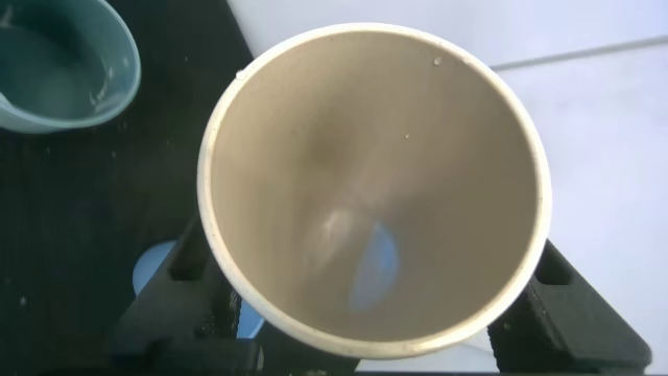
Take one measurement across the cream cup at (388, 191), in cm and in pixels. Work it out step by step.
Real span ≈ 7.5 cm
Opposite edges: (197, 191), (550, 191)
Span in the image = 550 − 197 = 353 px
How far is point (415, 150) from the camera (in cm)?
11.4
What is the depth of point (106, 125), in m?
0.258
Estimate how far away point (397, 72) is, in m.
0.096
